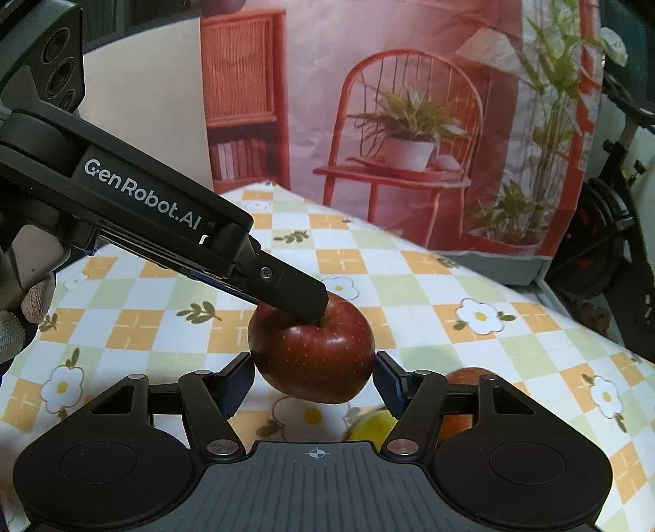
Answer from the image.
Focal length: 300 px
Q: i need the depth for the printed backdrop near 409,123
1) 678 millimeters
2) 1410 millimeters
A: 1)
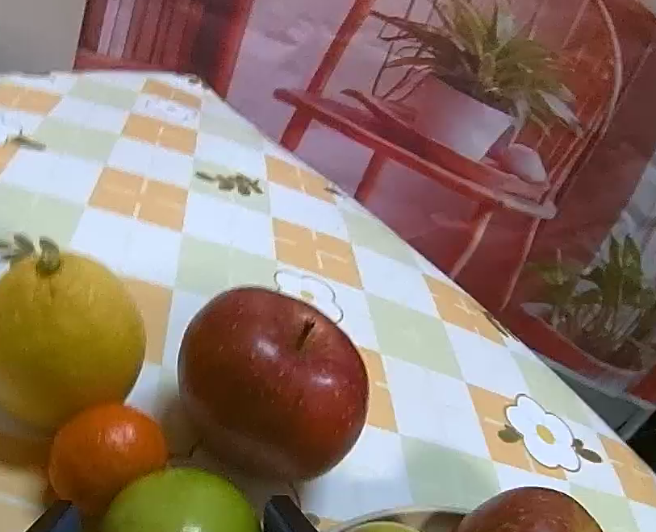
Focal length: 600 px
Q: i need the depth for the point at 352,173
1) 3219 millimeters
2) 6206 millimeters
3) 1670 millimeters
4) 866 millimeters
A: 4)
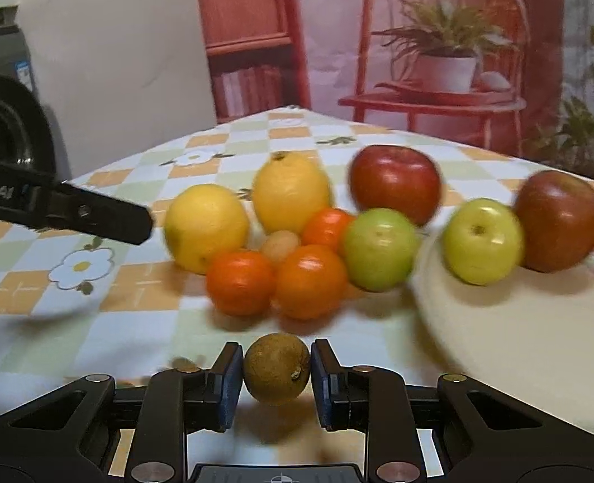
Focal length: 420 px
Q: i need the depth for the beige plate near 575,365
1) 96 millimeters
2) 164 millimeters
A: 2)
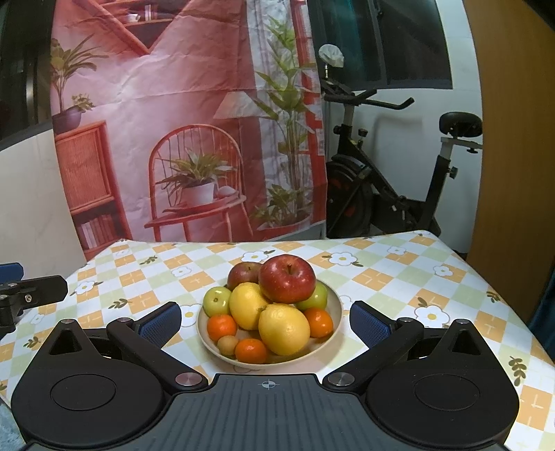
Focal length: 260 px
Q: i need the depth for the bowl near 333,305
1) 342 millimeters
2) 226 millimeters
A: 1)
